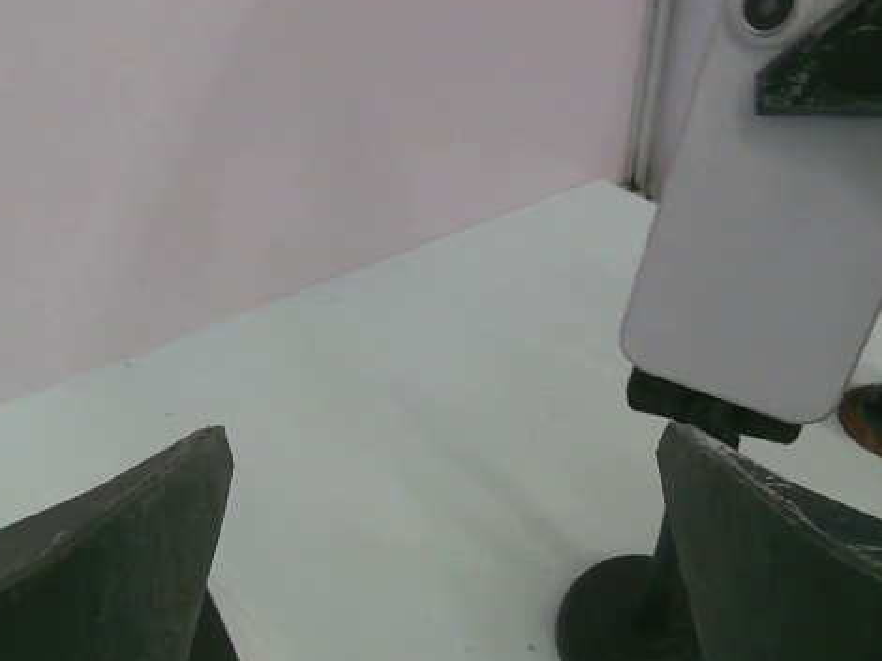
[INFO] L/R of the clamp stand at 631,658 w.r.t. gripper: right
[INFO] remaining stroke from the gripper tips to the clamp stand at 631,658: 5.1cm
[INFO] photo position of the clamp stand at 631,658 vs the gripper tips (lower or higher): lower
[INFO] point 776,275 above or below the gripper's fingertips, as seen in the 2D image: above
